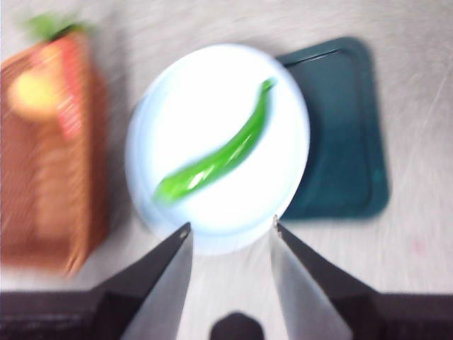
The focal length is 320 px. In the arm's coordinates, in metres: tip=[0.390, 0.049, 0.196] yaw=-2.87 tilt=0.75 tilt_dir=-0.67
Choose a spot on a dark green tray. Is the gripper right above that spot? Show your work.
Dark green tray: pixel (343, 183)
Spot straight below the gripper: (329, 242)
Error right in the image ≈ 0.016 m
Error up in the image ≈ 0.049 m
Image right, in the arm's axes = (cos(yaw), sin(yaw)) = (cos(-2.87), sin(-2.87)) = (-0.963, -0.268)
Image up, in the arm's axes = (-sin(yaw), cos(yaw)) = (0.268, -0.963)
Move = error right * image right + error up * image up = 0.016 * (-0.963, -0.268) + 0.049 * (0.268, -0.963) = (-0.002, -0.051) m
Goal = tip + move = (0.390, 0.049) + (-0.002, -0.051) = (0.388, -0.002) m
Distance to move = sqrt((-0.002)^2 + (-0.051)^2) = 0.051 m
Lined up (within 0.02 m)? 0.051 >= 0.02, so no
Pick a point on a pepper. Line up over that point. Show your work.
Pepper: pixel (208, 169)
Spot straight below the gripper: (329, 242)
Error right in the image ≈ -0.100 m
Error up in the image ≈ 0.065 m
Image right, in the arm's axes = (cos(yaw), sin(yaw)) = (cos(-2.87), sin(-2.87)) = (-0.963, -0.268)
Image up, in the arm's axes = (-sin(yaw), cos(yaw)) = (0.268, -0.963)
Move = error right * image right + error up * image up = -0.100 * (-0.963, -0.268) + 0.065 * (0.268, -0.963) = (0.114, -0.036) m
Goal = tip + move = (0.390, 0.049) + (0.114, -0.036) = (0.504, 0.013) m
Distance to move = sqrt(0.114^2 + (-0.036)^2) = 0.120 m
Lined up before the move (within 0.02 m)? 0.120 >= 0.02, so no
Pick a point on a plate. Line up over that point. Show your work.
Plate: pixel (200, 100)
Spot straight below the gripper: (329, 242)
Error right in the image ≈ -0.121 m
Error up in the image ≈ 0.145 m
Image right, in the arm's axes = (cos(yaw), sin(yaw)) = (cos(-2.87), sin(-2.87)) = (-0.963, -0.268)
Image up, in the arm's axes = (-sin(yaw), cos(yaw)) = (0.268, -0.963)
Move = error right * image right + error up * image up = -0.121 * (-0.963, -0.268) + 0.145 * (0.268, -0.963) = (0.155, -0.107) m
Goal = tip + move = (0.390, 0.049) + (0.155, -0.107) = (0.545, -0.058) m
Distance to move = sqrt(0.155^2 + (-0.107)^2) = 0.188 m
Lined up before the move (within 0.02 m)? 0.188 >= 0.02, so no
